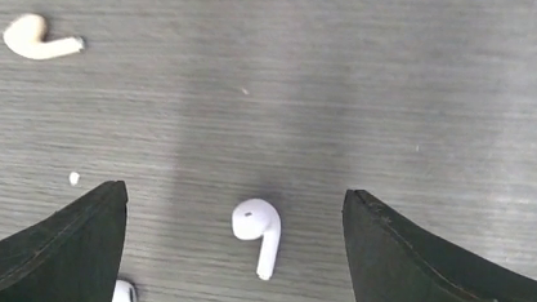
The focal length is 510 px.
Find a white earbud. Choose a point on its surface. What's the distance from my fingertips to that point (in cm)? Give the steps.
Where the fingertips would meet: pixel (231, 203), depth ≈ 14.9 cm
White earbud: pixel (255, 220), depth ≈ 18.8 cm
Forward = object depth - fingertip depth = 18.8 - 14.9 = 3.9 cm
Right of the fingertips ≈ 0.8 cm
Down from the fingertips ≈ 1.1 cm
Total distance = sqrt(forward^2 + right^2 + down^2) = sqrt(3.9^2 + 0.8^2 + 1.1^2) = 4.1 cm
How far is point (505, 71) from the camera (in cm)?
18.6
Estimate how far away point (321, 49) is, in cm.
19.7
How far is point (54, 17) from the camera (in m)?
0.216
